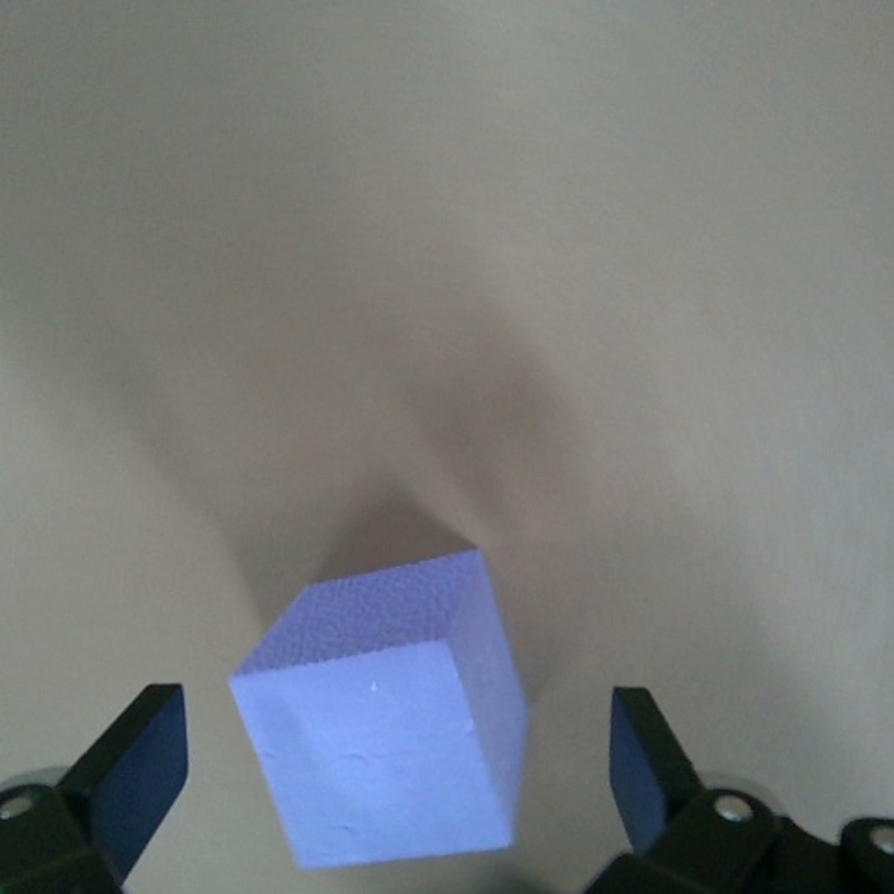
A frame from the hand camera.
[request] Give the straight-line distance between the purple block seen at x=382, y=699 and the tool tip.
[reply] 0.4 in
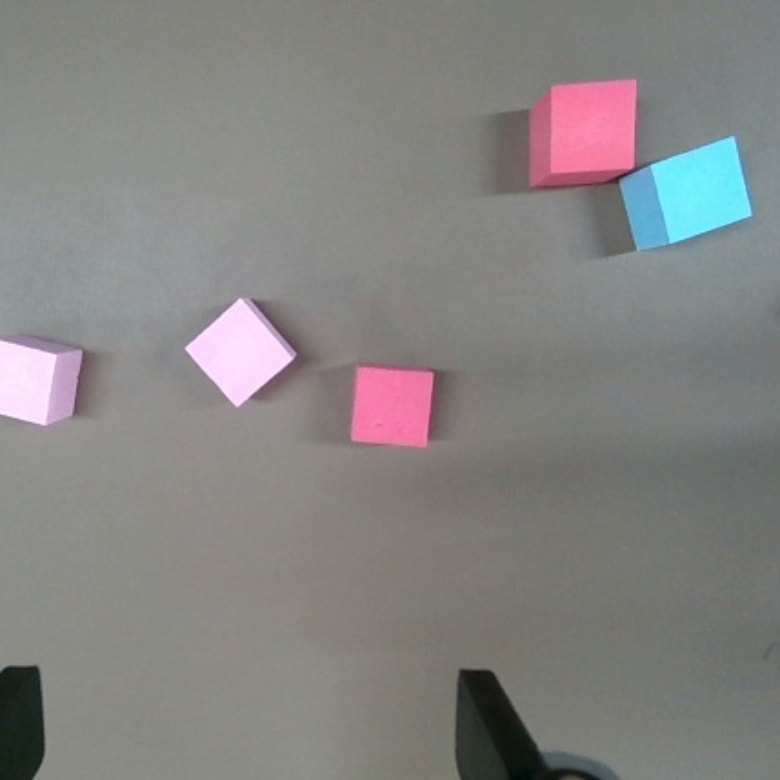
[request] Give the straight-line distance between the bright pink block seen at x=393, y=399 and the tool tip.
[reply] 16.3 in
